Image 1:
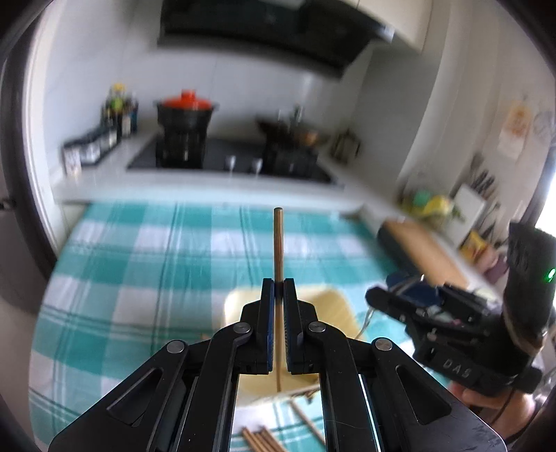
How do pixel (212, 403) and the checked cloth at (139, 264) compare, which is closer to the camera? Pixel (212, 403)
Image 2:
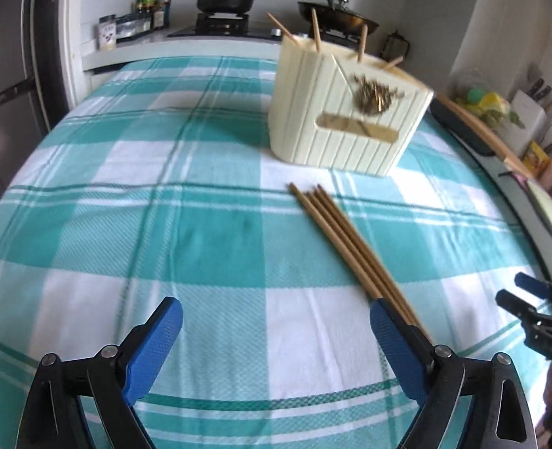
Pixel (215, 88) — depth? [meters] About 0.38m
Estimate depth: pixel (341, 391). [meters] About 0.12m
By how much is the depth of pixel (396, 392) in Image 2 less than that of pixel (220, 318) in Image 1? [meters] 0.21m
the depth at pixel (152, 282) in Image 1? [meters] About 0.34m
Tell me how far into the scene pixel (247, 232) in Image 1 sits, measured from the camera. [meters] About 0.52m
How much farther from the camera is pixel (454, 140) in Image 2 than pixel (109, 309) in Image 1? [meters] 0.23m
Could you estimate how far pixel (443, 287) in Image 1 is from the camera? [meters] About 0.15m
